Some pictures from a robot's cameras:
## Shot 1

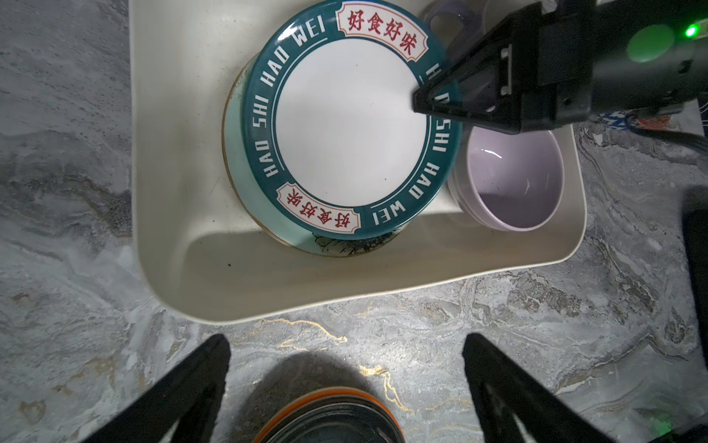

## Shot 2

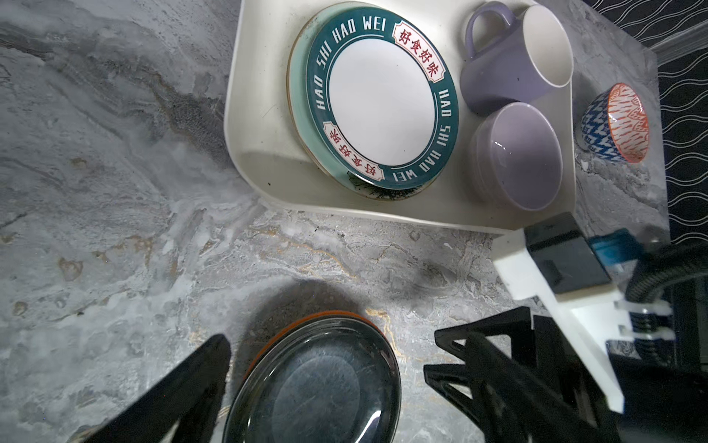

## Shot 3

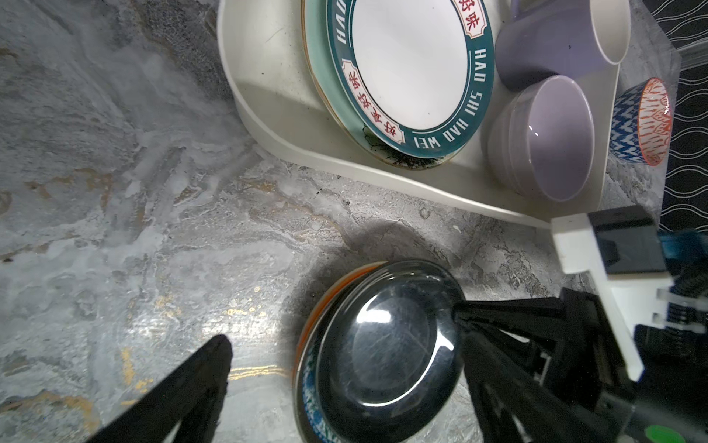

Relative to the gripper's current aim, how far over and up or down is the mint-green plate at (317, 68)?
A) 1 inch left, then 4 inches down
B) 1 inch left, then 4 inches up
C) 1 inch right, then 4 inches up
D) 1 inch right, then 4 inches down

B

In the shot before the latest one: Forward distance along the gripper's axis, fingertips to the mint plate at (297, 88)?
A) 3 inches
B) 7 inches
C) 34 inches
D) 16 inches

B

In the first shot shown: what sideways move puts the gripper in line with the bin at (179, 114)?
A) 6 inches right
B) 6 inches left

B

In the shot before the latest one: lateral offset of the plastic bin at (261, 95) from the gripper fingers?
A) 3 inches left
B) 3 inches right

A

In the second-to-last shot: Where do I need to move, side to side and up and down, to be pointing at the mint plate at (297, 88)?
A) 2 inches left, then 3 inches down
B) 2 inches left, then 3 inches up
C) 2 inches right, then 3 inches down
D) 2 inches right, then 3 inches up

B

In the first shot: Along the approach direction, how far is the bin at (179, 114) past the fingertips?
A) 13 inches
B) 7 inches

B

